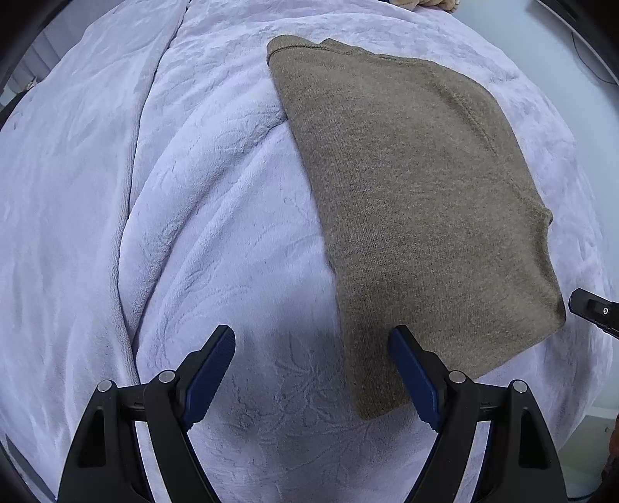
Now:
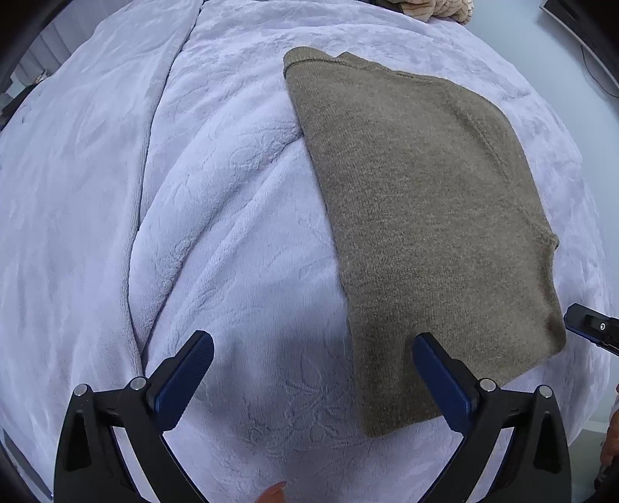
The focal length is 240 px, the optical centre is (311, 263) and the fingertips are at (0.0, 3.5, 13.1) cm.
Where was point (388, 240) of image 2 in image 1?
[371, 208]
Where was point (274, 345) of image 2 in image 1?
[261, 325]
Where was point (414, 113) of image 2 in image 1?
[397, 92]
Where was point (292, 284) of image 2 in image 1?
[279, 262]
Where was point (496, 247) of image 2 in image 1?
[487, 217]
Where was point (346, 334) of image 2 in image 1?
[335, 310]
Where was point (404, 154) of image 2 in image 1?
[385, 127]
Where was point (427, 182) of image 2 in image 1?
[410, 153]
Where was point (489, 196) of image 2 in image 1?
[477, 169]
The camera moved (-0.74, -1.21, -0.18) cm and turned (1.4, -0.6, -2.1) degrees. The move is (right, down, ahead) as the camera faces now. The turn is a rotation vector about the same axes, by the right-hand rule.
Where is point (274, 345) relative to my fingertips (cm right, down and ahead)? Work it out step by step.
Same point in image 1: (261, 325)
Lens distortion: too large to triangulate
Depth ≈ 15.2 cm
Right of the camera ≈ -2.5 cm
Down from the camera ≈ 5.5 cm
Offset = (right, down, depth) − fingertips = (-2.5, 5.5, 15.2) − (0.0, 3.5, 13.1) = (-2.5, 2.0, 2.1) cm
Between the fingers? no
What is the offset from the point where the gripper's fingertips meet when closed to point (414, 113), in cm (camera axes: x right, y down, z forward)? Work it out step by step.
Same point in image 1: (397, 92)
Lens distortion: noticeable, but triangulation still works here
Corrected for the turn = (397, 92) rotated by (-1.4, 0.6, 2.1) degrees = (404, 103)
Parallax in x = 404 − 414 = -10 px
Pixels from centre = 404 − 311 = 93 px
Depth = (focal length × move right − pixels from centre × move ahead) ÷ parallax = (240 × (-0.74) − 93 × (-0.18)) ÷ (-10) = (-177.6 − (-16.74)) ÷ (-10) = -160.86 ÷ (-10) = 16.1 cm
Right of the camera ≈ 8.8 cm
Down from the camera ≈ -12.8 cm
Offset = (right, down, depth) − fingertips = (8.8, -12.8, 16.1) − (0.0, 3.5, 13.1) = (8.8, -16.3, 3.0) cm
Between the fingers? no
